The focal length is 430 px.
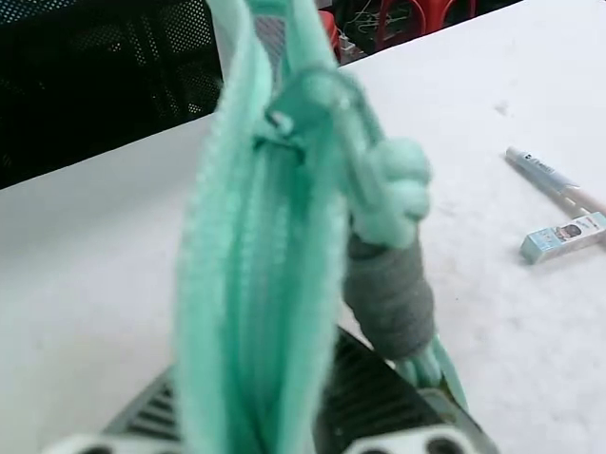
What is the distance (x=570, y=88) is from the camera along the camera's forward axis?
1.374ft

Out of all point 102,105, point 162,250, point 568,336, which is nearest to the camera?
point 568,336

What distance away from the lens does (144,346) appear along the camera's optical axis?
0.28 meters

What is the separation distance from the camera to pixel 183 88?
0.77 meters

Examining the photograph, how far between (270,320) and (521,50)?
48.6 cm

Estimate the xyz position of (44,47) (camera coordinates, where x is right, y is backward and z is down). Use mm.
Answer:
(-389, -648, -271)

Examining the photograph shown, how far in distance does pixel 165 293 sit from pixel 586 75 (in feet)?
1.48

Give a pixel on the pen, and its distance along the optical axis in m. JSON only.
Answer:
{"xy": [546, 175], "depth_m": 0.337}

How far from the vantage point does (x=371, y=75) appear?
1.562 feet

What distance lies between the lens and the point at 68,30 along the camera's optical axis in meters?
0.65

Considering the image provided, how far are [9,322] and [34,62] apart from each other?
0.52 meters

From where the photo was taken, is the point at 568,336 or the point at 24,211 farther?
the point at 24,211

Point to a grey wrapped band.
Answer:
(390, 301)

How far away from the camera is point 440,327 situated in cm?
27.0

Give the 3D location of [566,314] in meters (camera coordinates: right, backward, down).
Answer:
(0.163, -0.266, 0.054)

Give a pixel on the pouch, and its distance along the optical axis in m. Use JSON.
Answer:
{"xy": [250, 283], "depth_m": 0.128}

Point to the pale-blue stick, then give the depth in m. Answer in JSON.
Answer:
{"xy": [564, 236], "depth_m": 0.290}

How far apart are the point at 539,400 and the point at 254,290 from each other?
0.19 meters

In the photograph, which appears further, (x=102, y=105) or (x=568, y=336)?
(x=102, y=105)

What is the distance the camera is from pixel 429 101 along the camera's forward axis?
1.417 feet

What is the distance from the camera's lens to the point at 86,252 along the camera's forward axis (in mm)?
334
